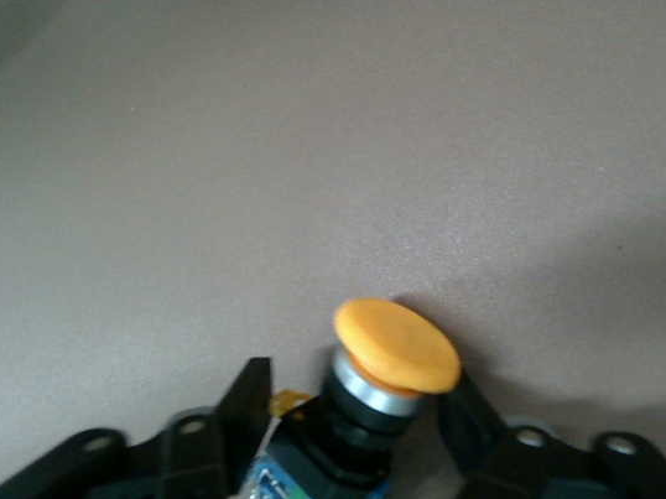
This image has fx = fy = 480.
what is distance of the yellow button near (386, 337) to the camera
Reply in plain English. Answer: The estimated depth of the yellow button near (386, 337) from the camera is 5.2 in.
